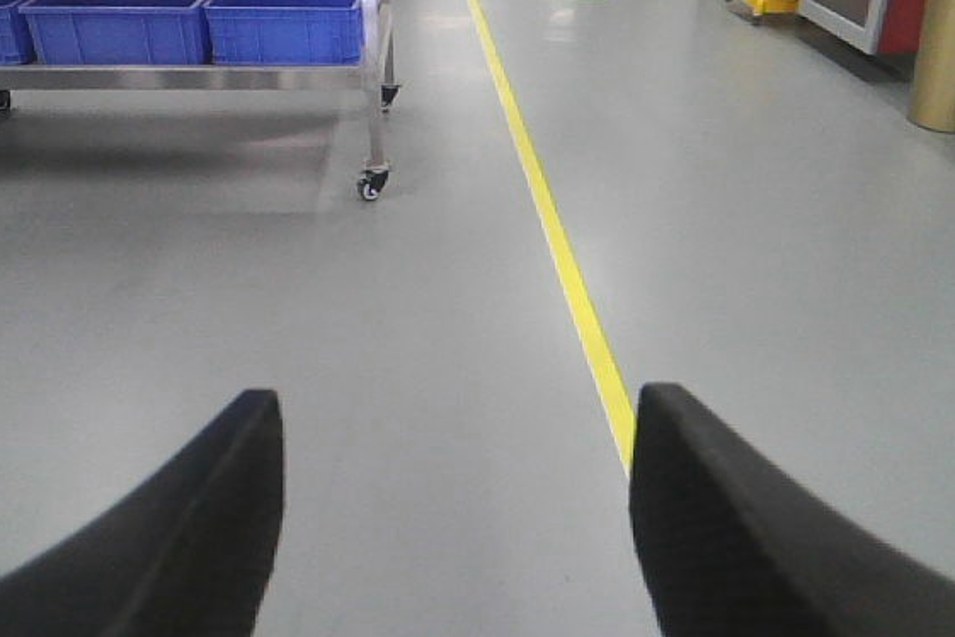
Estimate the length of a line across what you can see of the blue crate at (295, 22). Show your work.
Actual span ≈ 40.3 cm
Edge pixels: (208, 22), (361, 22)
Apparent span = 361 - 208 = 153 px
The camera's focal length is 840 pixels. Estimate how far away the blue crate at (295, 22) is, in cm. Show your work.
Distance = focal length × actual span / apparent span = 840 × 40.3 / 153 = 221.3 cm
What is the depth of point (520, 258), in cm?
213.5
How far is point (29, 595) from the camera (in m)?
0.069
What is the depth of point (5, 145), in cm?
272.1
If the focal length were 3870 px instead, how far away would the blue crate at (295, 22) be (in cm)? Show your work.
Distance = focal length × actual span / apparent span = 3870 × 40.3 / 153 = 1019.4 cm
